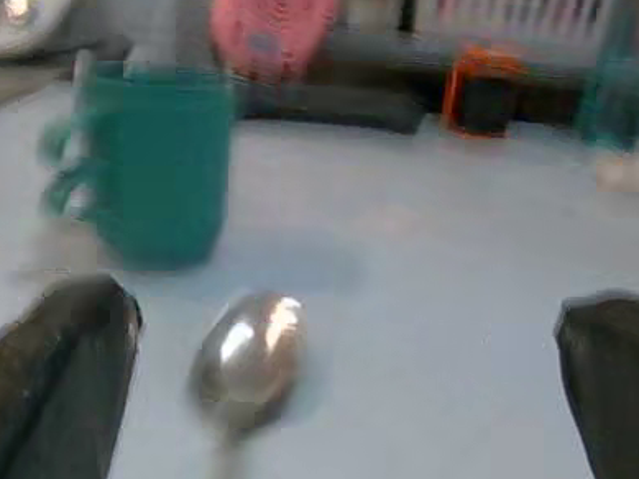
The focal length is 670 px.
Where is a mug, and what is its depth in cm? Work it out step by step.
Pixel: (151, 166)
Edges: (44, 158), (227, 174)
Size in the image = sqrt((227 - 44)^2 + (174 - 158)^2) = 184 px
True size: about 8.6 cm
Depth = focal length * true size / size in the image = 670 * 8.6 / 184 = 31.3 cm
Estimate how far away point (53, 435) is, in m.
0.069
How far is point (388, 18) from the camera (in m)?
0.737
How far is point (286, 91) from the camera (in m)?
0.649
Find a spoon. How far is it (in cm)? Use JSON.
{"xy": [245, 363], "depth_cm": 24.0}
